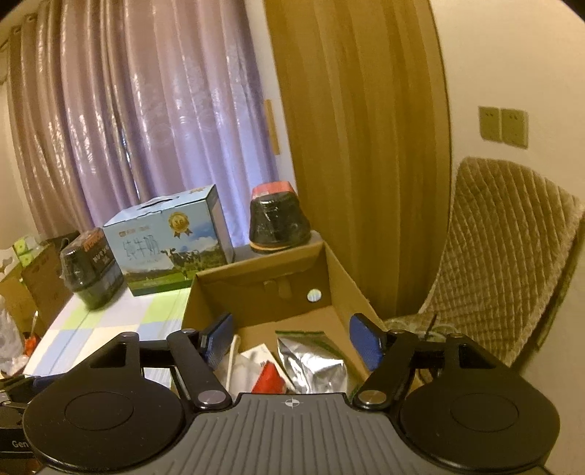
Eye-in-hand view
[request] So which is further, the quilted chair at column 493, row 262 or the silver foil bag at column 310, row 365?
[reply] The quilted chair
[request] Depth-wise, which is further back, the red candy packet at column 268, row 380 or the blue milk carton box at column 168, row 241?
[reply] The blue milk carton box
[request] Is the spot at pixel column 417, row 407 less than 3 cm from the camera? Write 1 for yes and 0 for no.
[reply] 0
